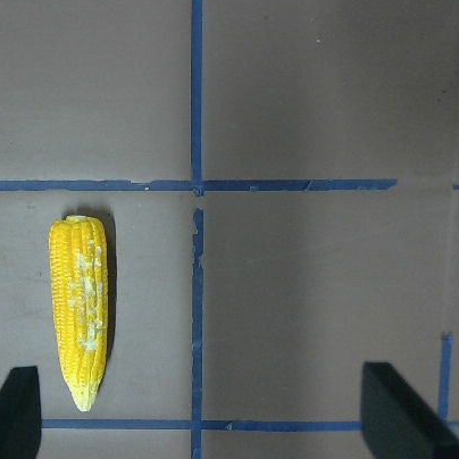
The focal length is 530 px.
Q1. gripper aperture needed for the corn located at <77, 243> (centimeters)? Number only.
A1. 4.7

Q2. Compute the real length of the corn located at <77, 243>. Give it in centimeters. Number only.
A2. 18.4

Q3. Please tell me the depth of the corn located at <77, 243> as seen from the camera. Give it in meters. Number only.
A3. 0.456

